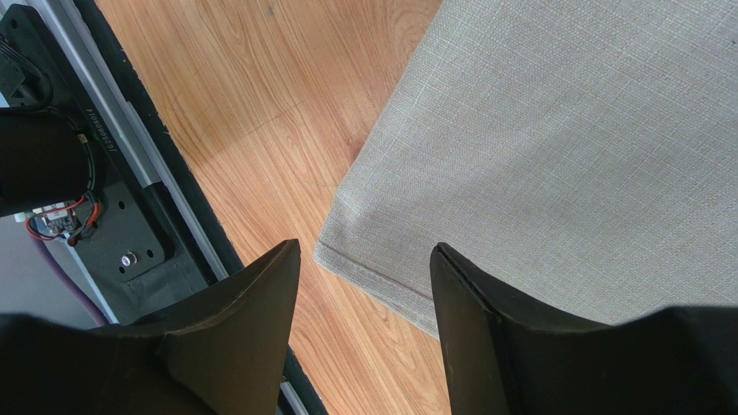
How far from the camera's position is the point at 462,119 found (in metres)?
0.175

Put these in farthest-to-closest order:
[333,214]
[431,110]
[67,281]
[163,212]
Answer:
[67,281]
[163,212]
[333,214]
[431,110]

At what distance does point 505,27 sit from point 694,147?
0.292 feet

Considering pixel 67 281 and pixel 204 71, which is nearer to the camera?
pixel 204 71

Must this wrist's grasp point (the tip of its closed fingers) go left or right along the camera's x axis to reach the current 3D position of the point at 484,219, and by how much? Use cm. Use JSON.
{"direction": "right", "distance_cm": 6.1}

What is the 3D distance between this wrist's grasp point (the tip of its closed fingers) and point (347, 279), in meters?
0.079

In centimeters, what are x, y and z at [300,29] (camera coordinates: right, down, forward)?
(-3.3, -9.2, 19.2)

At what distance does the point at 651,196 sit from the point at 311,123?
0.164 m

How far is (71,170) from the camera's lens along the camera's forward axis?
0.246 metres

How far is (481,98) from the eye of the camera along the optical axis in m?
0.170

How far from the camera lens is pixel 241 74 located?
0.213 m

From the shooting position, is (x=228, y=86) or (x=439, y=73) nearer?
(x=439, y=73)

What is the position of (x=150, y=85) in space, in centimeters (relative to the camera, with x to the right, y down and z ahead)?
(-13.9, -7.9, 24.0)

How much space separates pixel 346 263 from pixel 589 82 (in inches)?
5.91

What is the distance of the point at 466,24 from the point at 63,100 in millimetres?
273

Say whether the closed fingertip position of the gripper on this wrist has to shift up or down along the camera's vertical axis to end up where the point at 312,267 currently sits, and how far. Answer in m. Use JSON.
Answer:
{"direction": "down", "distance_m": 0.021}

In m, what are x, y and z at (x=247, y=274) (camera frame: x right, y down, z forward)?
(-0.034, 0.020, 0.108)

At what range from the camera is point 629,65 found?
0.146 meters

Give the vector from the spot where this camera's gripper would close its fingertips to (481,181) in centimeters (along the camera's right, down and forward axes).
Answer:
(5.8, -2.9, 3.1)

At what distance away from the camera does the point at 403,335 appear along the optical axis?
0.223 m

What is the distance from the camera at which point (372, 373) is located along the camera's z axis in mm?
241

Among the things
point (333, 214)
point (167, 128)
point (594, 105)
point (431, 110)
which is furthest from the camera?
point (167, 128)

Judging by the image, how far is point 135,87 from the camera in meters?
0.247

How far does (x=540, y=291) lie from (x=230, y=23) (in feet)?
0.717

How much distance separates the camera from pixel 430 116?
180 millimetres

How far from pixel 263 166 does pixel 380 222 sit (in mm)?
80

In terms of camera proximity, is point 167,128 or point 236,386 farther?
point 167,128
